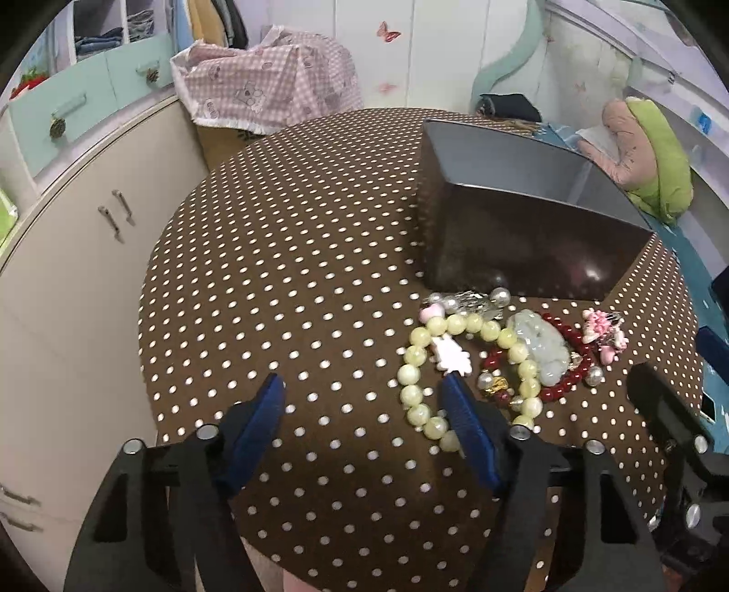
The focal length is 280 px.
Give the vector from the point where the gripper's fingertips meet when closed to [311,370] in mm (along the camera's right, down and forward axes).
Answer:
(-25, -3, 0)

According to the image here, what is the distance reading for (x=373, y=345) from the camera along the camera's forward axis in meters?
0.139

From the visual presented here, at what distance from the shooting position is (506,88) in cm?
112.1

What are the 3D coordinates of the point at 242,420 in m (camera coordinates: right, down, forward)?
(-0.039, 0.037, 0.078)

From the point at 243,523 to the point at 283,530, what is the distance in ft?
0.059

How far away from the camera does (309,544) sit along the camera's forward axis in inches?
3.25

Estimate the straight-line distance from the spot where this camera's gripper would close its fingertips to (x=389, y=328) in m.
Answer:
0.030

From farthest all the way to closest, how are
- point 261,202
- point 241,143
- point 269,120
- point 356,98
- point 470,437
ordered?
point 356,98
point 241,143
point 269,120
point 261,202
point 470,437

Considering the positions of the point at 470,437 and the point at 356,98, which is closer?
the point at 470,437

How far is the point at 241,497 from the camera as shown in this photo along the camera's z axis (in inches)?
3.67

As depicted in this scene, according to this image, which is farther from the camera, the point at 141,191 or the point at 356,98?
the point at 356,98

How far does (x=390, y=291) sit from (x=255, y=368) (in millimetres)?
84

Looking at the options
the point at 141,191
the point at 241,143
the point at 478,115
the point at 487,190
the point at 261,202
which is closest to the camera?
the point at 487,190

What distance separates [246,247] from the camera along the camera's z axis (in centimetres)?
18.3

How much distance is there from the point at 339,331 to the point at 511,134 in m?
0.180

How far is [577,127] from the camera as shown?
1.183 meters

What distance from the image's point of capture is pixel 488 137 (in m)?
0.160

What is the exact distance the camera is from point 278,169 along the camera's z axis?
25.3cm

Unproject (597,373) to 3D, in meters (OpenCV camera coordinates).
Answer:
(0.129, 0.038, 0.113)

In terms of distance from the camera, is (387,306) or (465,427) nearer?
(465,427)

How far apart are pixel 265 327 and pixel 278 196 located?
0.130m

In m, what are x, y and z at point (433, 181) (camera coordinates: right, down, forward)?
(0.034, -0.061, 0.127)

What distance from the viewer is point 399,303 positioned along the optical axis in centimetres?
15.5

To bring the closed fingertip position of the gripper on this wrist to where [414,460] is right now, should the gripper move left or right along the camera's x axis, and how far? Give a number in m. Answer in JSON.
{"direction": "right", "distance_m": 0.021}

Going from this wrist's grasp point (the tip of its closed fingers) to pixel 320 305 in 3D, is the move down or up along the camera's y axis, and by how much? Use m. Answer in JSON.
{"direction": "up", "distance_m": 0.035}

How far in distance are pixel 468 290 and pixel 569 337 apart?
2.76 inches
